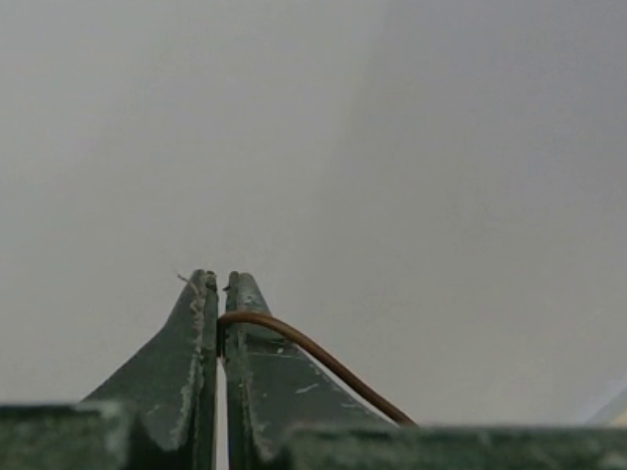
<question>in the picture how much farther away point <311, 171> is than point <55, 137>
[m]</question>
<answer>Compared with point <55, 137>, point <311, 171> is farther from the lens by 0.099 meters.</answer>
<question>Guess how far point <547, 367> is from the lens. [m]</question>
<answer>Point <547, 367> sits 0.764 meters from the camera.</answer>
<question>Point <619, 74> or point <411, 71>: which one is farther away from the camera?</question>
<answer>Seen from the camera, of point <619, 74> and point <411, 71> the further one is point <619, 74>.</answer>
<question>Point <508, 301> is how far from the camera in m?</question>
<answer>By my estimate, point <508, 301> is 0.723 meters from the camera.</answer>
